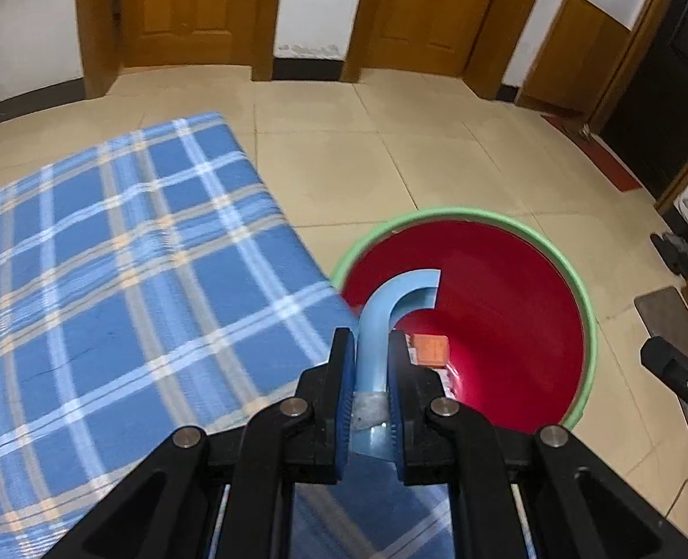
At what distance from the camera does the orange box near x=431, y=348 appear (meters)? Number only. 0.46
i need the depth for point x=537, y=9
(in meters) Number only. 1.31
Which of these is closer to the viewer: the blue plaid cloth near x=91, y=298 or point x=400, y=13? blue plaid cloth near x=91, y=298
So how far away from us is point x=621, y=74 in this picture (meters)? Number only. 1.56
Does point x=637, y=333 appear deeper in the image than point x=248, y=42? No
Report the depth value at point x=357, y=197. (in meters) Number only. 1.11
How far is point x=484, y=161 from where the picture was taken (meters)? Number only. 1.38
